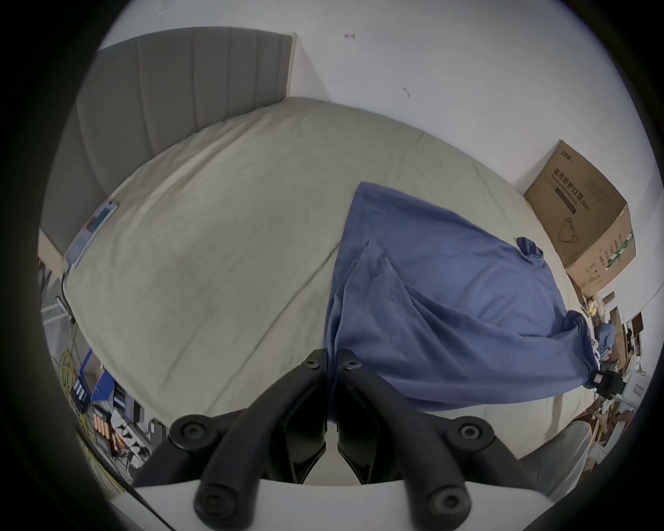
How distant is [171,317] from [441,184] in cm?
56.3

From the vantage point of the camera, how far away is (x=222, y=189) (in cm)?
26.1

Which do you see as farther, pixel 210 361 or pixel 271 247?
pixel 271 247

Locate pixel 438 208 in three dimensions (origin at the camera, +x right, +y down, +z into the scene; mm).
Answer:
(189, -102, 308)

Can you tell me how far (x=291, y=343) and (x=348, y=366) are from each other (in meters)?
0.096

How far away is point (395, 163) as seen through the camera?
415mm

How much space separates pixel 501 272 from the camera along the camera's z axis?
256mm

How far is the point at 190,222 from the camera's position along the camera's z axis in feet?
0.711

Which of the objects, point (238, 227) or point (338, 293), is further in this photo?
point (238, 227)

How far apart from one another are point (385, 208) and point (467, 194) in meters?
0.325

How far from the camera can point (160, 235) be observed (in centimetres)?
19.7

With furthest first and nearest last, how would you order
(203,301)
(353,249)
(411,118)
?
(411,118), (353,249), (203,301)

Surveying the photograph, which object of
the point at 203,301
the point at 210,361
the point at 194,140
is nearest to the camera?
the point at 210,361

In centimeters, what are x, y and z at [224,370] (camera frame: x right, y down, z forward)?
(-9.5, 9.2, 13.9)

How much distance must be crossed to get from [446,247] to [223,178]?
378mm

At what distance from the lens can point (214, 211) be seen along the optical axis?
234 millimetres

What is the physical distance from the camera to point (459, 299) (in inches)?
8.59

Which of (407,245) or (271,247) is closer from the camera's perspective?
(271,247)

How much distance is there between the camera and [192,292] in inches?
6.70

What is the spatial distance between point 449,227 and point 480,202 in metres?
0.272

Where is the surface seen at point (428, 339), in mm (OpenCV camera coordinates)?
(99, 76, 178)

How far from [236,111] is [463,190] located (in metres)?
0.778

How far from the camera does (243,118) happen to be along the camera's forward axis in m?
0.472
